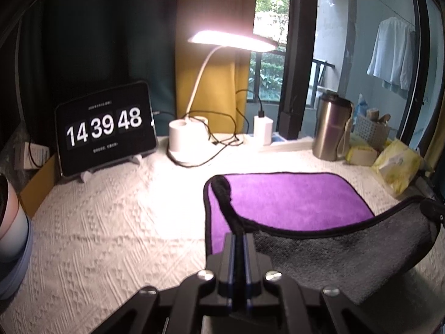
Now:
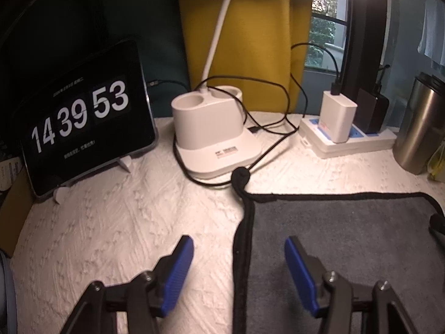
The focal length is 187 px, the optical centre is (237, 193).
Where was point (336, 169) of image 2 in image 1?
[265, 160]
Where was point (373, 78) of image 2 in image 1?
[303, 104]
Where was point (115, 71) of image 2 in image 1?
[133, 100]
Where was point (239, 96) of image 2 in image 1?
[206, 122]
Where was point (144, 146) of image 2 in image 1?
[149, 149]
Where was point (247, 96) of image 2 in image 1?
[211, 123]
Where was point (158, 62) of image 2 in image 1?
[158, 99]
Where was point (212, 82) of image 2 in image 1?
[191, 114]
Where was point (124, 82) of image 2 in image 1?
[139, 109]
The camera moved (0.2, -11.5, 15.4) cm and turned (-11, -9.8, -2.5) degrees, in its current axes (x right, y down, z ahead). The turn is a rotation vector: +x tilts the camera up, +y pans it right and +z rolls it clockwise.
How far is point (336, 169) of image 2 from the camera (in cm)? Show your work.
Same point in image 1: (265, 160)
Lens distortion: too large to triangulate
Depth by eye ~ 22.1 cm
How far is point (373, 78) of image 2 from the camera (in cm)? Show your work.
Same point in image 1: (303, 104)
Lens distortion: too large to triangulate
Depth by eye ~ 28.9 cm
